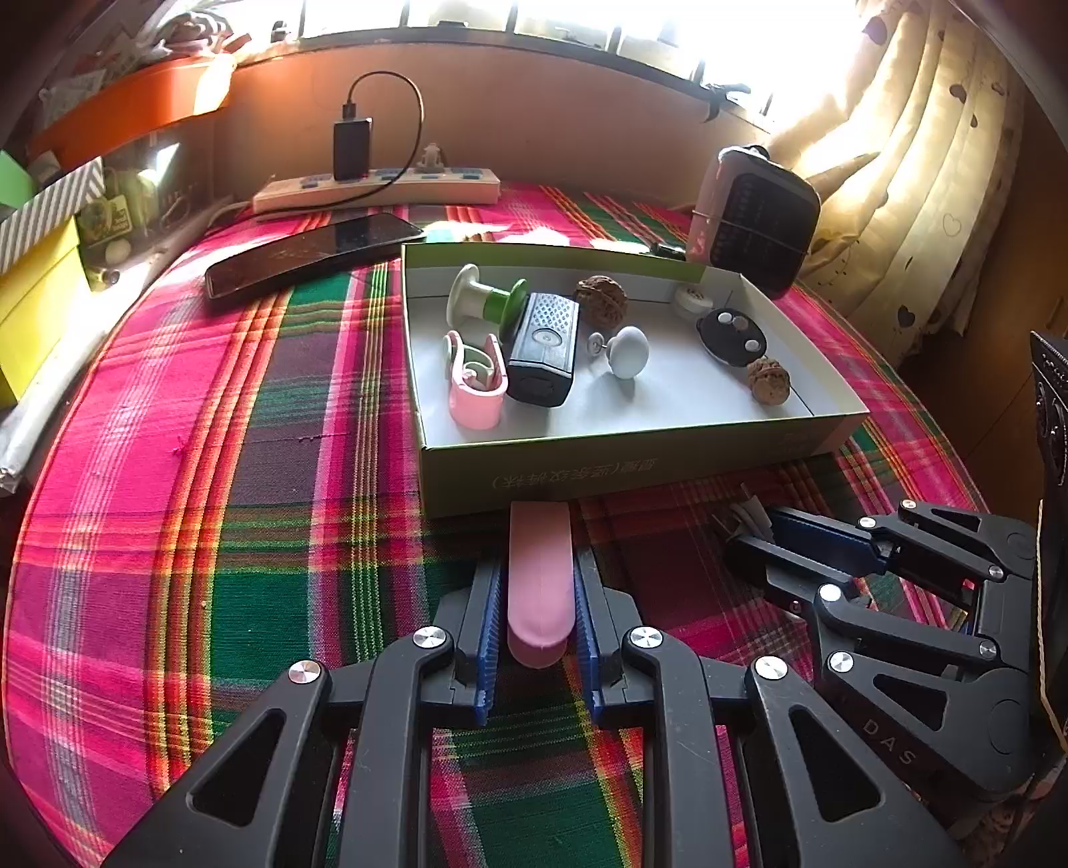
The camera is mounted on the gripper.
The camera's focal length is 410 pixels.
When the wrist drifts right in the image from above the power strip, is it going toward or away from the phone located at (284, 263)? away from
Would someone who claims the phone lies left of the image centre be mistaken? no
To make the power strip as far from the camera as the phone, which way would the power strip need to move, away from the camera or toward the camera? toward the camera
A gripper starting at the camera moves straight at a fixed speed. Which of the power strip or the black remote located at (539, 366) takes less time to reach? the black remote
